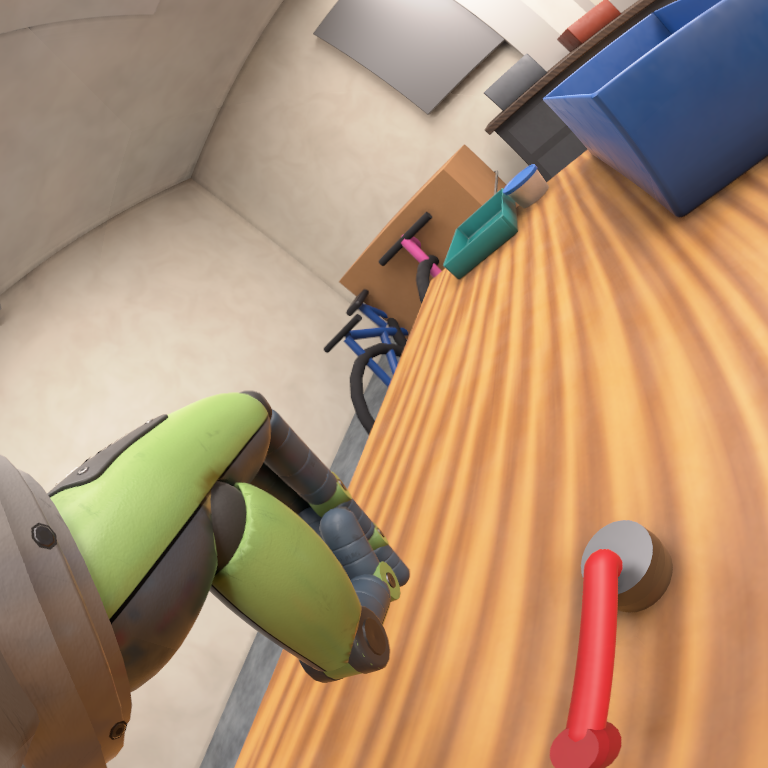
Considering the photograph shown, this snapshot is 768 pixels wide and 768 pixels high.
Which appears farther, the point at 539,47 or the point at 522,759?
the point at 539,47

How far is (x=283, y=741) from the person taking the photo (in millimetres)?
248

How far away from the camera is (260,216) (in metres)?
3.860

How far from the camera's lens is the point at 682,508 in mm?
154

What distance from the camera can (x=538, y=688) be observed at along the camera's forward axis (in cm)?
14.9

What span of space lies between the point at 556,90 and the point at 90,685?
0.902 m

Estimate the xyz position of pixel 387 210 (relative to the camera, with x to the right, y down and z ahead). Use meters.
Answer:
(0.035, -1.735, 3.463)

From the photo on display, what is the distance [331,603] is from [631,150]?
0.430 meters

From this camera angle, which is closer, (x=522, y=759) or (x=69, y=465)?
(x=522, y=759)

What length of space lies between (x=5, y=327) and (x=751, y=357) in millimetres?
3591

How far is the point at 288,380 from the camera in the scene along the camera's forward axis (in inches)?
132.41

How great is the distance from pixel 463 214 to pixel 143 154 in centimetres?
310.1

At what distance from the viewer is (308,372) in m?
3.550

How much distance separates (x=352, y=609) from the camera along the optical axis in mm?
84

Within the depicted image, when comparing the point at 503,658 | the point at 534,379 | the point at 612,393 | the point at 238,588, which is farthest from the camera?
the point at 534,379

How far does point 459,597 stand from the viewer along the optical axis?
25.0 cm

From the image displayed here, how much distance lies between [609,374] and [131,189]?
13.586 feet

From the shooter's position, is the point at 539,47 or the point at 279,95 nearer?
the point at 539,47

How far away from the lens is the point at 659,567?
129 millimetres

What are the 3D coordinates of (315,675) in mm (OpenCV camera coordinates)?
(-20, 84, 83)

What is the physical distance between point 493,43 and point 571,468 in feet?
11.088

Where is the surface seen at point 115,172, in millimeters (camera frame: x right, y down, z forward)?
(-2389, -1882, 2340)

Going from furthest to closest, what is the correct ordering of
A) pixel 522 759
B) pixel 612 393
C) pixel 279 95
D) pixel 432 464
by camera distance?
pixel 279 95 > pixel 432 464 > pixel 612 393 > pixel 522 759
